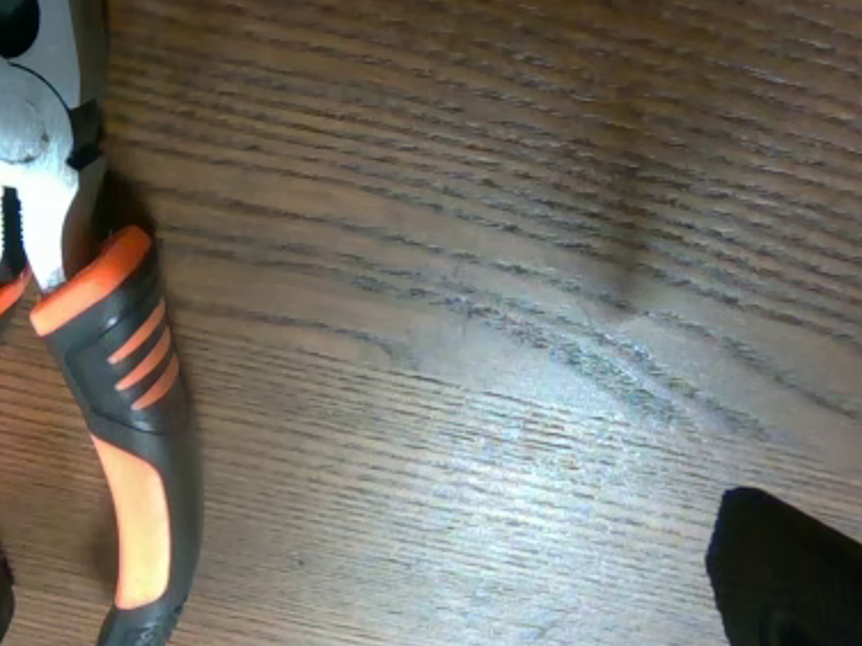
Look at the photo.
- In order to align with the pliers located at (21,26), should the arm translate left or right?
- Left
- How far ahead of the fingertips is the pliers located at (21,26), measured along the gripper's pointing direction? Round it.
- About 2 cm
